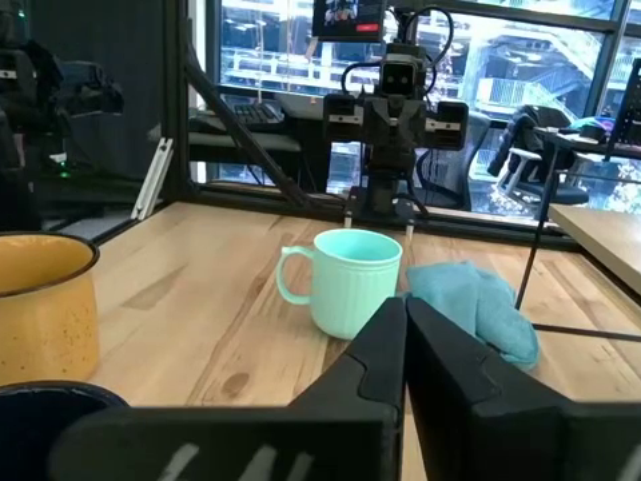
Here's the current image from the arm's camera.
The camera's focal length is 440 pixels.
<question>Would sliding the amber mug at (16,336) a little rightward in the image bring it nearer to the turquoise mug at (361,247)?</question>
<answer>yes</answer>
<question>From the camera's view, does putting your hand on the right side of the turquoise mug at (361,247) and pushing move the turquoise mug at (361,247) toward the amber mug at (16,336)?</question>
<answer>yes</answer>
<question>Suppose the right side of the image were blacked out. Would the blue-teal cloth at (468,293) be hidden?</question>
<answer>yes</answer>
